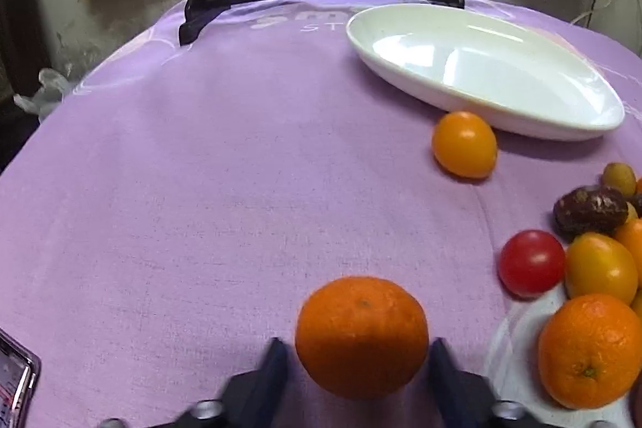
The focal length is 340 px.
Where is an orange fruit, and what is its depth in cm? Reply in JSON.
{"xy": [360, 331], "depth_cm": 9.7}
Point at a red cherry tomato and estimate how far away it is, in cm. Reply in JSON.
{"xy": [532, 257], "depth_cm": 12.6}
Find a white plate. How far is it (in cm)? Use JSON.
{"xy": [453, 59], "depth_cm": 26.1}
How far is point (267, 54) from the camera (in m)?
0.258
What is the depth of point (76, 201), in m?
0.163
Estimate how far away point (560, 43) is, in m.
0.317
